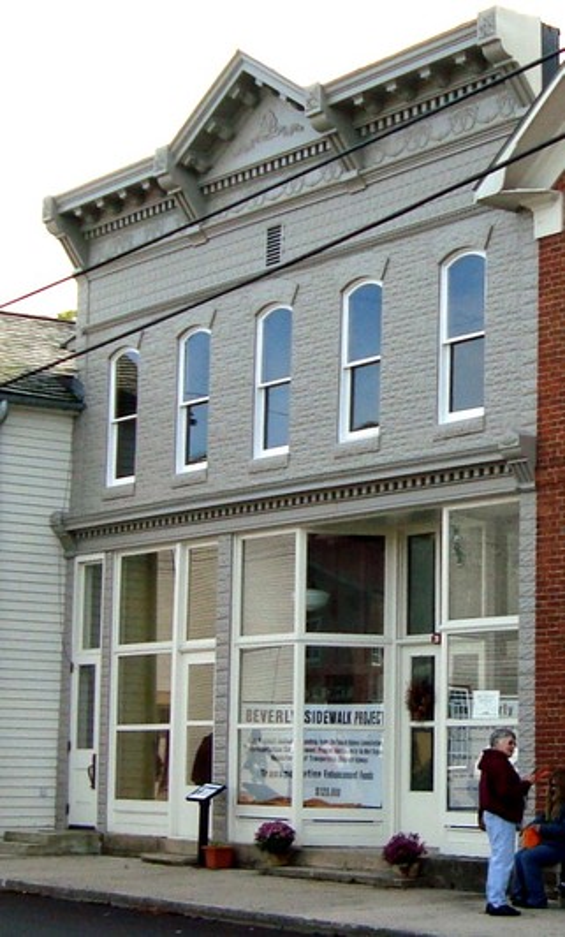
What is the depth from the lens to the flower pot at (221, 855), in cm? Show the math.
Opposite edges: (204, 857), (236, 857)
True size parallel to the image plane ≈ 37.7 cm
Size in the image = 236 - 204 = 32 px
Focal length ≈ 1900 px
Depth = focal length * true size / size in the image = 1900 * 37.7 / 32 = 2238.4 cm
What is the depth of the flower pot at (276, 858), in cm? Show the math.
Opposite edges: (261, 855), (291, 854)
True size parallel to the image plane ≈ 34.8 cm
Size in the image = sqrt((291 - 261)^2 + (855 - 854)^2) = 30 px
Depth = focal length * true size / size in the image = 1900 * 34.8 / 30 = 2204.0 cm
